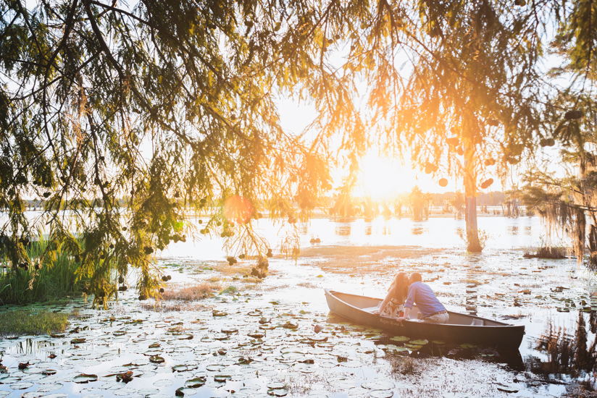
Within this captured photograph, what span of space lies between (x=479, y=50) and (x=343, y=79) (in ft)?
4.91

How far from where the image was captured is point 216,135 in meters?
4.00

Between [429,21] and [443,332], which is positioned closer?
[429,21]

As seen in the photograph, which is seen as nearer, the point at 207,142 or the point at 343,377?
the point at 207,142

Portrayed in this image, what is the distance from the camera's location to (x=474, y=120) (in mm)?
2953

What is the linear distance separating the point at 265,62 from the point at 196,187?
1.56m

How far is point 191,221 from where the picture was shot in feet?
14.3

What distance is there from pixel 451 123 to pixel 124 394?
5357 millimetres

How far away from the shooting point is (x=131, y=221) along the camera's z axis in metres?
3.93

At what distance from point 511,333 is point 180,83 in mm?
6826

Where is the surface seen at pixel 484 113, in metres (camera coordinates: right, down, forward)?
(1.47, -0.67, 2.95)

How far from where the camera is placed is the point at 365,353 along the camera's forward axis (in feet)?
22.4

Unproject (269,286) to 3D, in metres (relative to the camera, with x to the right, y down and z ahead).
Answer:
(-1.02, 3.14, 13.34)

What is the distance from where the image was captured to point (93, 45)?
432cm

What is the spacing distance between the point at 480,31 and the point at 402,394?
4726mm

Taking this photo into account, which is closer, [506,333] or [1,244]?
[1,244]

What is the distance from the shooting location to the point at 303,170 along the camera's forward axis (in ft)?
12.5

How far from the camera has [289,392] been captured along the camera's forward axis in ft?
17.3

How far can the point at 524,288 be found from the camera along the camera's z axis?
12547 millimetres

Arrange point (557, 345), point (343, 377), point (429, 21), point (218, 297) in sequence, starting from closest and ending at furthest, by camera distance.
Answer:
point (429, 21) < point (343, 377) < point (557, 345) < point (218, 297)

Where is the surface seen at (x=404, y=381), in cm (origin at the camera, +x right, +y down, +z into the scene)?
(162, 279, 570)

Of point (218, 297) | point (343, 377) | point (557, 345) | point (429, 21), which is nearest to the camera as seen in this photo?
point (429, 21)

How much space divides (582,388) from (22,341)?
9840 millimetres
